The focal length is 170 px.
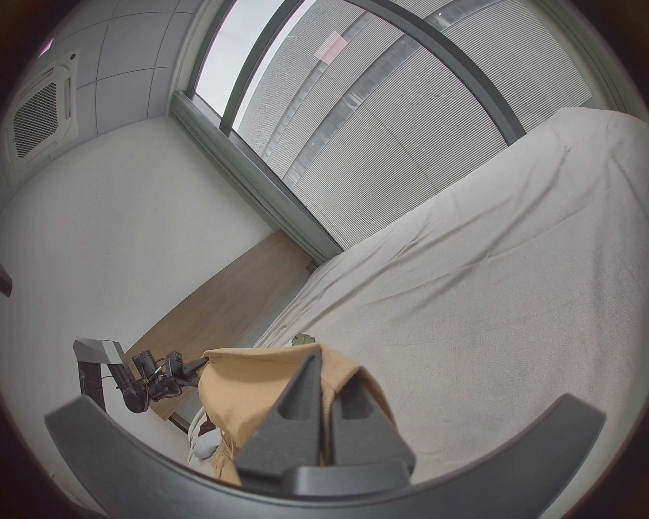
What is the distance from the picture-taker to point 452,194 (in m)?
0.61

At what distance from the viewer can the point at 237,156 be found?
1208mm

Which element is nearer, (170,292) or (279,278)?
(170,292)

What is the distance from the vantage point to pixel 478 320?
19.2 cm

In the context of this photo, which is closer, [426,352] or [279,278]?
[426,352]

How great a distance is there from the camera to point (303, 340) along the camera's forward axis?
504 millimetres

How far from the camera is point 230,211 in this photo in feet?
4.39

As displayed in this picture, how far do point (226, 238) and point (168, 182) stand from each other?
2.337ft

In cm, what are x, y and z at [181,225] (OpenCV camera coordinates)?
(-101.9, -25.3, 103.2)

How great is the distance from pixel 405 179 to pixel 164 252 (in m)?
1.57

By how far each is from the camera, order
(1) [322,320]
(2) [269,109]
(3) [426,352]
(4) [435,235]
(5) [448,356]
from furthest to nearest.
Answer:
(2) [269,109] → (1) [322,320] → (4) [435,235] → (3) [426,352] → (5) [448,356]

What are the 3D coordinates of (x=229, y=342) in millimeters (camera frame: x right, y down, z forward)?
(-545, 473, 884)

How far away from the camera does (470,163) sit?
2.251 feet

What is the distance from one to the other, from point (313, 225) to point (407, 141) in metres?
0.84

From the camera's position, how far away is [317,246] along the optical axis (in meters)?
1.39

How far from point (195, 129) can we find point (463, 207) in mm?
2087

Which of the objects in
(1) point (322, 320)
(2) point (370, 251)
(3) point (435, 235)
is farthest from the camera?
(2) point (370, 251)

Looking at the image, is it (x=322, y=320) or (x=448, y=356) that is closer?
(x=448, y=356)

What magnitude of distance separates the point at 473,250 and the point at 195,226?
150.3 centimetres

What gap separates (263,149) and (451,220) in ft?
4.82

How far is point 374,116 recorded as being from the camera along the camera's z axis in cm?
80.8

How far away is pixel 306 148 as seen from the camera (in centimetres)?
111.5

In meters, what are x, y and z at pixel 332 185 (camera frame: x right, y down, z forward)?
(0.064, -0.527, 1.182)
